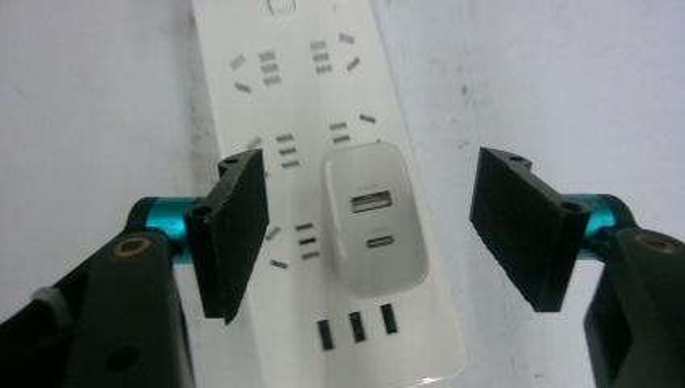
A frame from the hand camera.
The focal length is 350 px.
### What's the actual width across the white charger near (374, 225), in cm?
About 4.0 centimeters.

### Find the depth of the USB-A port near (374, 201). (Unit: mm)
About 158 millimeters.

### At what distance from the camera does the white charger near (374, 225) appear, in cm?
About 15.6 centimeters.

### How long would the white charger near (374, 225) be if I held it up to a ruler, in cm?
About 6.6 centimeters.

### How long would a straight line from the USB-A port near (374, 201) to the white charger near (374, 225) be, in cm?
About 1.1 centimeters.

